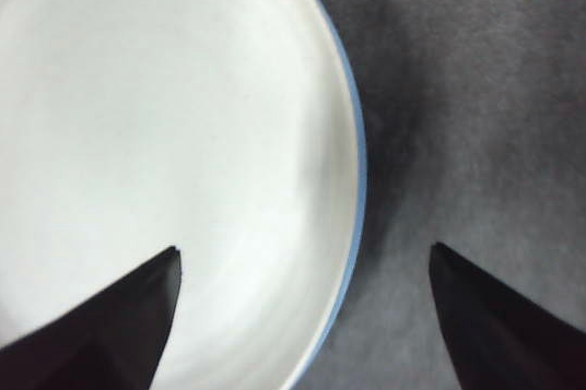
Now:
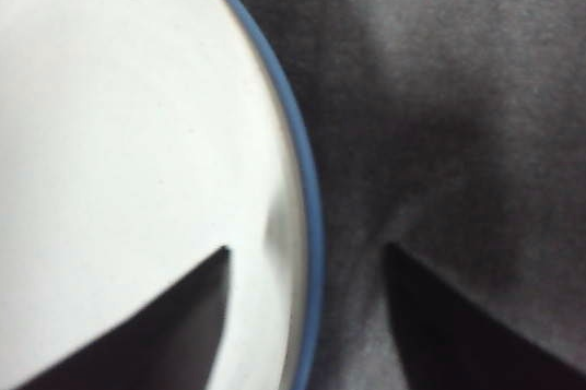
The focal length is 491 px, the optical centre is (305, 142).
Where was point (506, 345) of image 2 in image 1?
on the gripper
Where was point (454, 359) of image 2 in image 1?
on the gripper
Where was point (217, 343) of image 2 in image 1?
on the gripper
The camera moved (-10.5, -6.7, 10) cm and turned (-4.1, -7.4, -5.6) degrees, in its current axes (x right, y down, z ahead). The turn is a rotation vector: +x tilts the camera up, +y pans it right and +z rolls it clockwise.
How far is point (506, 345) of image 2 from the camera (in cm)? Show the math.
Match in image 1: it moves with the camera, so can't triangulate
Estimated depth ~ 7.7 cm
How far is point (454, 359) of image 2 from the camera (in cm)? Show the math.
Match in image 1: it moves with the camera, so can't triangulate
Estimated depth ~ 7.8 cm
